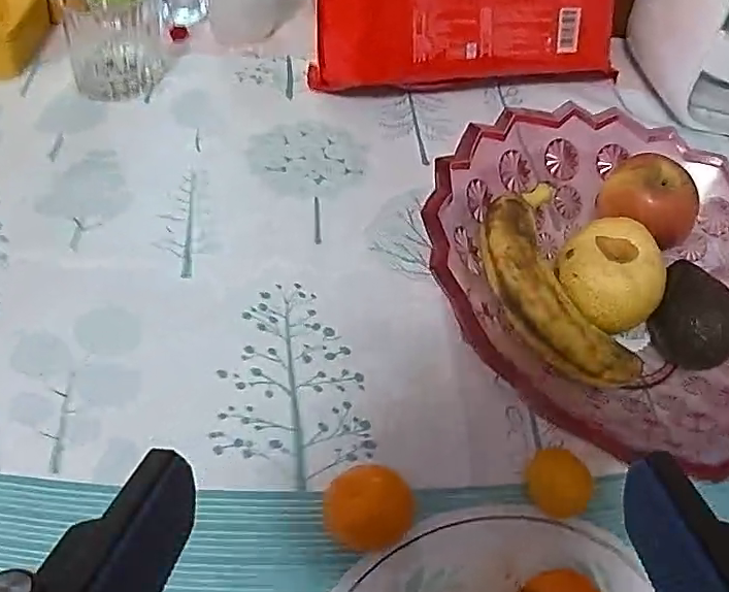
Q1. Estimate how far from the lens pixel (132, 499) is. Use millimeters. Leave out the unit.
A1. 94

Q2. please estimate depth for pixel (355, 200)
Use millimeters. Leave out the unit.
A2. 427

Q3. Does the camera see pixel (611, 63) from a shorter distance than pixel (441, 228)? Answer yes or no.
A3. no

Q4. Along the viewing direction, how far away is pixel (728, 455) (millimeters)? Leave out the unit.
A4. 262

